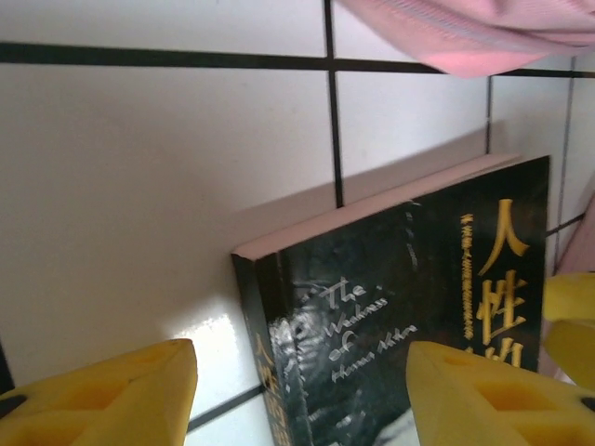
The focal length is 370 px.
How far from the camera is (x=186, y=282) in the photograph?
9.9 centimetres

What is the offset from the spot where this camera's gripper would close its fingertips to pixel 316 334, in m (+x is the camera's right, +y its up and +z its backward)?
(0.005, 0.001, -0.018)

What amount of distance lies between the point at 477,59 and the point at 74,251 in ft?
0.512

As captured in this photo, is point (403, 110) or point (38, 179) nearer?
point (38, 179)

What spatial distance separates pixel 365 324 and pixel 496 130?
0.127 m

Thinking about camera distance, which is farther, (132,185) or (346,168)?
(346,168)

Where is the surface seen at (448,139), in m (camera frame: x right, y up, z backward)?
(0.067, 0.037, -0.160)

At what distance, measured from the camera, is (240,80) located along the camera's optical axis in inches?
3.91

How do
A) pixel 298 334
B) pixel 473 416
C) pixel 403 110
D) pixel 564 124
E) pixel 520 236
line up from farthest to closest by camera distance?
pixel 564 124 → pixel 520 236 → pixel 403 110 → pixel 298 334 → pixel 473 416

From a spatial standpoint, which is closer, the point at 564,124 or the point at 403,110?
the point at 403,110

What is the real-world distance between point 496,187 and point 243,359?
11.9 cm

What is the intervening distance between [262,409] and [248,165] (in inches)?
3.15

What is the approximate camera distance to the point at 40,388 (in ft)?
0.220

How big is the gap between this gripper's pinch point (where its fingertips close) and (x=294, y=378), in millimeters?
19

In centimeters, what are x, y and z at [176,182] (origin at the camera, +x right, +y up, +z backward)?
(-3.0, 1.1, -9.3)

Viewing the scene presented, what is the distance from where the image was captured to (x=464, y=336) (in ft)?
0.523

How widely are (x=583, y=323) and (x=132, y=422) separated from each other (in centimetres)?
15.5

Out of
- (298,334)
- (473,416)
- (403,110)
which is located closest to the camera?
(473,416)

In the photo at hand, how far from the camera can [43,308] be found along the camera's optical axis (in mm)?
80

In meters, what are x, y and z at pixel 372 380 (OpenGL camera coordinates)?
(0.027, -0.055, -0.130)

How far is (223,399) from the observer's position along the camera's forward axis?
0.366 ft

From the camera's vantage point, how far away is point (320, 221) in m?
0.117

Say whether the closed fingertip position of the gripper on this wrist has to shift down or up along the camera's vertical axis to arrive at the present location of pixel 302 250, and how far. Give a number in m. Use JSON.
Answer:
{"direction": "up", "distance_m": 0.027}

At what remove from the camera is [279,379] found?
10.6cm

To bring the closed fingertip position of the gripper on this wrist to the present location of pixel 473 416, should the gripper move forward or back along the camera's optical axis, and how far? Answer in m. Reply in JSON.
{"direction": "back", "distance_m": 0.032}

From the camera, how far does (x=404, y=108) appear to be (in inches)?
5.51

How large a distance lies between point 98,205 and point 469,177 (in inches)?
5.03
